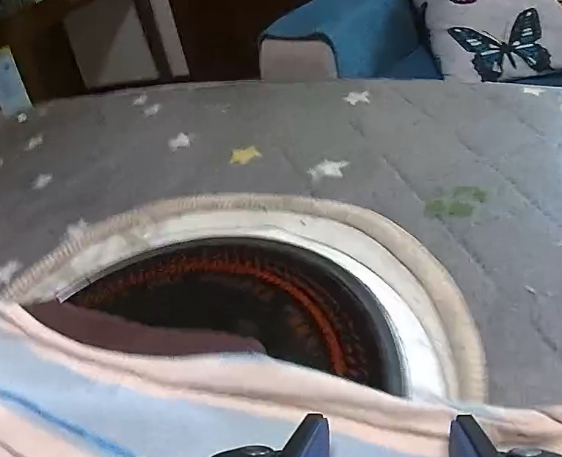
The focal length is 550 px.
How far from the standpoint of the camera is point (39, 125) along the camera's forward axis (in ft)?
2.09

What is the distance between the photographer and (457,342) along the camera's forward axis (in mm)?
206

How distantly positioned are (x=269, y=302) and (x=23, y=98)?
433.8cm

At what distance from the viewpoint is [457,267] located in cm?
24.2

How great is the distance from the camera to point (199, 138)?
0.44m

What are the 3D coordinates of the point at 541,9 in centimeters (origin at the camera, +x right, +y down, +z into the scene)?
(59.5, -55.0, 113.7)

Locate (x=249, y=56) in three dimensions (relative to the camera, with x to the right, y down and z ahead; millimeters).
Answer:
(-167, -803, 2481)

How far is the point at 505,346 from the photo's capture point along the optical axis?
7.73 inches

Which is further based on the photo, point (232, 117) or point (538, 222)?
point (232, 117)

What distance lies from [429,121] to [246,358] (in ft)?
0.75

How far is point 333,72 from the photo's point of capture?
1184 mm

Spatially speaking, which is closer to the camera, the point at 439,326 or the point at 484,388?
the point at 484,388

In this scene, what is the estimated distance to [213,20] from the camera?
8.092 ft

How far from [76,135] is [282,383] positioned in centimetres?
45.3

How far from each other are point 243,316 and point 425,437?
0.12m

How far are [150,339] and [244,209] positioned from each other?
109mm

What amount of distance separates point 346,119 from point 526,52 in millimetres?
979

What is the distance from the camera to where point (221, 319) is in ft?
0.85

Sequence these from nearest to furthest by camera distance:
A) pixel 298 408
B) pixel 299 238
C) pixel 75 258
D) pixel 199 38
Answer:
pixel 298 408, pixel 299 238, pixel 75 258, pixel 199 38

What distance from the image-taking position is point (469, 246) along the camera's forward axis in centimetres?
25.1

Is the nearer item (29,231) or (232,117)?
(29,231)

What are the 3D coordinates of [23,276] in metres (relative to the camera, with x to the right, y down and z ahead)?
(-0.177, 0.027, 0.343)

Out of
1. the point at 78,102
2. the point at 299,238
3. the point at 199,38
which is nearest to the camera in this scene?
the point at 299,238
